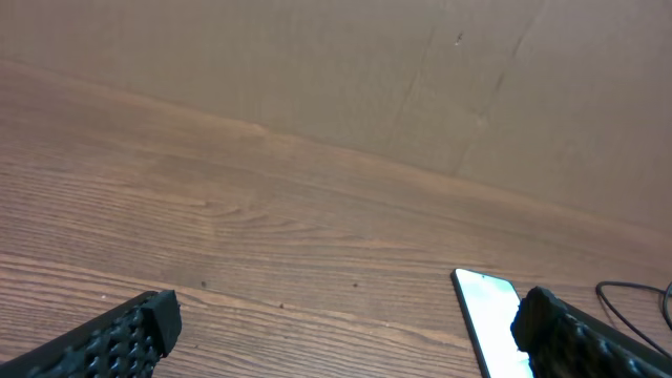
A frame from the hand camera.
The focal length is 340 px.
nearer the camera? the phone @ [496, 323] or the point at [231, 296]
The point at [231, 296] sits closer.

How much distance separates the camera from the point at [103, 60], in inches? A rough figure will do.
It's roughly 21 in from the lens.

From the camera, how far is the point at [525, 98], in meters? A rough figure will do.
I'd estimate 0.59 m.

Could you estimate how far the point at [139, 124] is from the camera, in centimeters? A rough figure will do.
48 cm from the camera.

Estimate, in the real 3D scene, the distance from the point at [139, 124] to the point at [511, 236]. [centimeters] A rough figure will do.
roughly 57 cm

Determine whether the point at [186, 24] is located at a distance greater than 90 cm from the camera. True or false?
False

